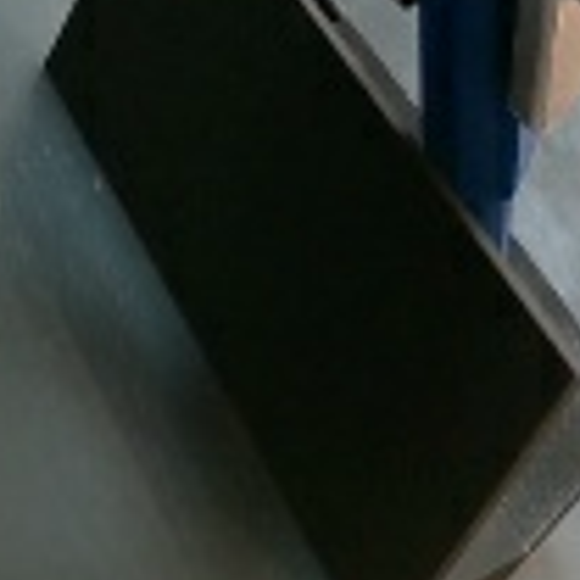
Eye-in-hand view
The depth of point column 13, row 382 is 130 mm.
The depth at point column 259, row 532 is 145 mm.
Point column 393, row 365 sits 145 mm from the camera.
The depth at point column 203, row 404 is 157 mm.
The depth at point column 465, row 348 is 137 mm.
